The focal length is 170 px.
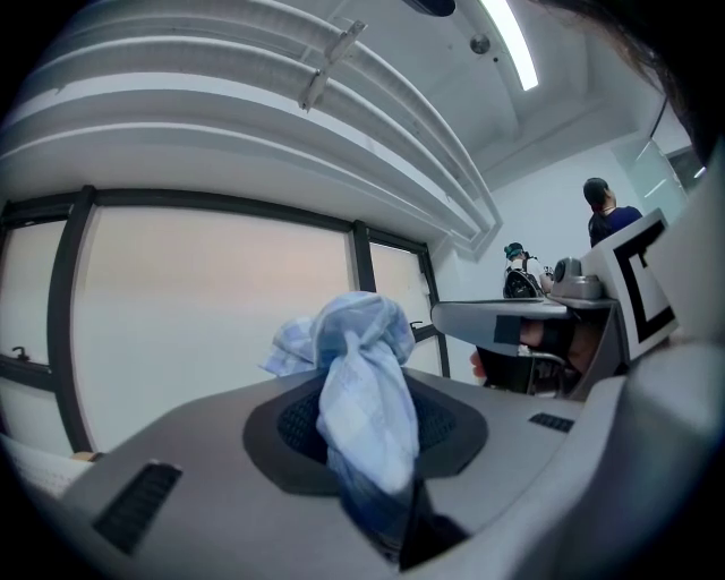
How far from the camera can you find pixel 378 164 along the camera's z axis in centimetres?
94.3

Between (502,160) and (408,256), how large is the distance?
2425 mm

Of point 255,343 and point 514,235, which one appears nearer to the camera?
point 255,343

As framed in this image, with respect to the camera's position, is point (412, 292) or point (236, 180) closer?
point (236, 180)

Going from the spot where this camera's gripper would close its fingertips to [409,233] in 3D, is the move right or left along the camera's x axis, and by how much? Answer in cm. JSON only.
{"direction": "right", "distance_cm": 40.8}

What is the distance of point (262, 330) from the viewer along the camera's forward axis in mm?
720

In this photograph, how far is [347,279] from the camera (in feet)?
3.613

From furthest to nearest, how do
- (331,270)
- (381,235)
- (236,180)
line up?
(381,235) > (331,270) > (236,180)

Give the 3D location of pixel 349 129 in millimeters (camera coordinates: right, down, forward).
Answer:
(-79, -870, 749)

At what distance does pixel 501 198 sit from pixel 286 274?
299.4cm

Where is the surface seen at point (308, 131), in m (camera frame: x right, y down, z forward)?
(-0.268, -0.754, 0.643)

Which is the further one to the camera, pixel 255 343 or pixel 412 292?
pixel 412 292

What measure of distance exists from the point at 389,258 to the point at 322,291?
680 millimetres

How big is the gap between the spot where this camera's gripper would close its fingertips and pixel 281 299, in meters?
0.816

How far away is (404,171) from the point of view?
1.054m

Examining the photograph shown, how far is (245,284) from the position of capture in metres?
0.710

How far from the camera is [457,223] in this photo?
1.871 metres

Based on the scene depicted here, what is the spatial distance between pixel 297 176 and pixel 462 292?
1.595 m

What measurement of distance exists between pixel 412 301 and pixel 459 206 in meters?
1.250

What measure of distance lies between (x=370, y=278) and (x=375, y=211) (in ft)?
1.484

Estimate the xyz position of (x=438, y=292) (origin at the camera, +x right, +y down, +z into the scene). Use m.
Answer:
(0.766, 0.064, 1.660)

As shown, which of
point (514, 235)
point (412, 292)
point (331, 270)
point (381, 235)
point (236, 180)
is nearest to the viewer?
point (236, 180)

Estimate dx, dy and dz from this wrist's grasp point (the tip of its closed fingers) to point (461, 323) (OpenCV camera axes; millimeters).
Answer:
(65, -26, 6)

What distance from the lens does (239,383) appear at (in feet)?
1.936

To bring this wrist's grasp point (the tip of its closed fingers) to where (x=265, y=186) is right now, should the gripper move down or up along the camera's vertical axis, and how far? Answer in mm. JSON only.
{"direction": "up", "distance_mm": 540}

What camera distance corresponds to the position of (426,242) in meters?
1.756

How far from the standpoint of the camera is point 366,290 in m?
1.101
